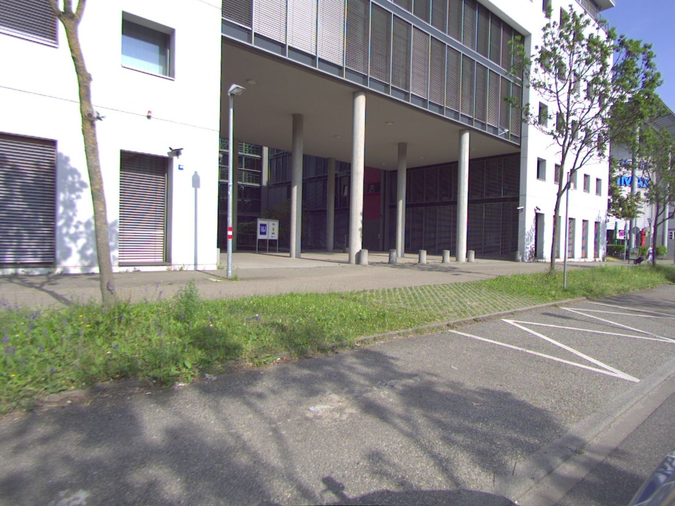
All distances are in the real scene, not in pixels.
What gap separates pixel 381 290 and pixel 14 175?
9.09m

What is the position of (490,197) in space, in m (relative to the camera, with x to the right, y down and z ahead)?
(10.84, -3.73, 29.30)

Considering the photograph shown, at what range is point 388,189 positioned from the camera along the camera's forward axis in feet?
120

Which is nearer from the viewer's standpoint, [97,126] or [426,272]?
[97,126]

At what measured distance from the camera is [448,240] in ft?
105

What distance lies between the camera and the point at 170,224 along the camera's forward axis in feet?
39.2

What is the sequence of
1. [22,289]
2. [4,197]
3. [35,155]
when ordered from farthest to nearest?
[35,155], [4,197], [22,289]

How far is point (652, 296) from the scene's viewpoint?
12261 mm

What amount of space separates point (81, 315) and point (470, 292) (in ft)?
27.0

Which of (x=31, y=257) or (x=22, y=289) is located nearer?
(x=22, y=289)

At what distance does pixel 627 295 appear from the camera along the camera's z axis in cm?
1224

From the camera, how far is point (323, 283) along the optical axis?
34.2 ft

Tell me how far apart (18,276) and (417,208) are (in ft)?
94.8

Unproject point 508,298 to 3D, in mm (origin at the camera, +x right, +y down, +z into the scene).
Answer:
(4055, 1026, 9830)

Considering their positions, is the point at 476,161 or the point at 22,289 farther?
the point at 476,161

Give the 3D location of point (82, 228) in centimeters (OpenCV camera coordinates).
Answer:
(-631, -59, 1047)

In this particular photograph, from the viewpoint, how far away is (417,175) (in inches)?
1354

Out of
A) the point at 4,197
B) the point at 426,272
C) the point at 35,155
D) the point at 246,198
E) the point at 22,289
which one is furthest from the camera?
the point at 246,198

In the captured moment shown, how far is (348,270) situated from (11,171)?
9427 mm

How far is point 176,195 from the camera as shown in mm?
11913

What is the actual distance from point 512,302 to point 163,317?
24.0ft

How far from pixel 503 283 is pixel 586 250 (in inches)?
1004

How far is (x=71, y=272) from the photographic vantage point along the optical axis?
1033 centimetres
